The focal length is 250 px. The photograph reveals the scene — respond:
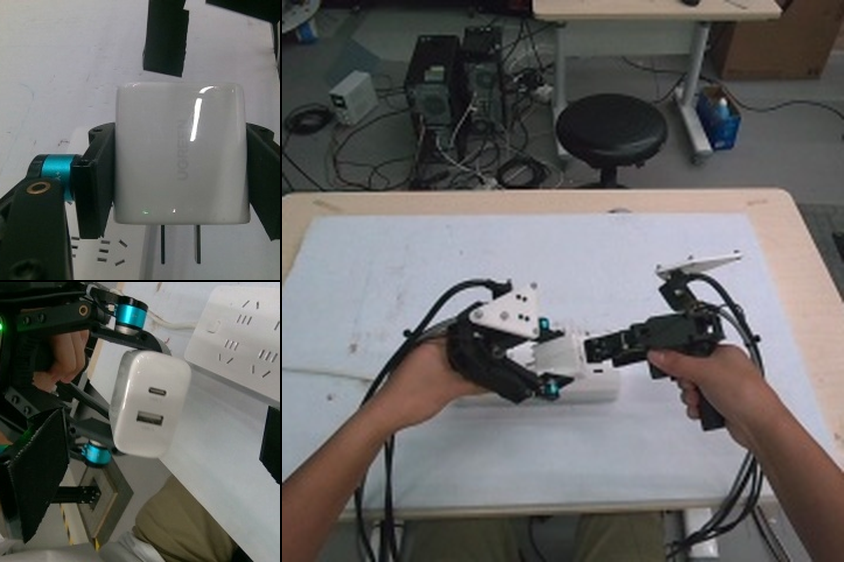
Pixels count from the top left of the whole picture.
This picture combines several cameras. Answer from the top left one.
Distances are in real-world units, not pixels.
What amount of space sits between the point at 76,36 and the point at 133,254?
315 mm

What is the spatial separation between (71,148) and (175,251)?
0.493ft

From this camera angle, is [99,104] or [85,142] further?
[99,104]

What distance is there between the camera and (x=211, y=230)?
21.9 centimetres

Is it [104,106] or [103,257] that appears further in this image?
[104,106]

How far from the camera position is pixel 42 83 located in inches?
13.30

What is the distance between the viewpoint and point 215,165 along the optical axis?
77 millimetres

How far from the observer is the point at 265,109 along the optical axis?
0.271 metres

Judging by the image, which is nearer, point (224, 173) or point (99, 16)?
point (224, 173)

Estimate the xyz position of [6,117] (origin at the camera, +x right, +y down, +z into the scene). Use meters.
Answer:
(-0.162, -0.028, 0.316)

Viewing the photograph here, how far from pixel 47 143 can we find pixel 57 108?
0.164ft

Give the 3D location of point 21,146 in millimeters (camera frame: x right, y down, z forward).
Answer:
(-132, 7, 292)

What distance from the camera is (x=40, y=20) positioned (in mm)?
408

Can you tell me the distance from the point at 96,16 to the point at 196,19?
15.4 cm

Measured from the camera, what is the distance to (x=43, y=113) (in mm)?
311

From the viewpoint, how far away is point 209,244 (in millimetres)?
213

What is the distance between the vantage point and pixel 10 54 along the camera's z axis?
37.7 centimetres
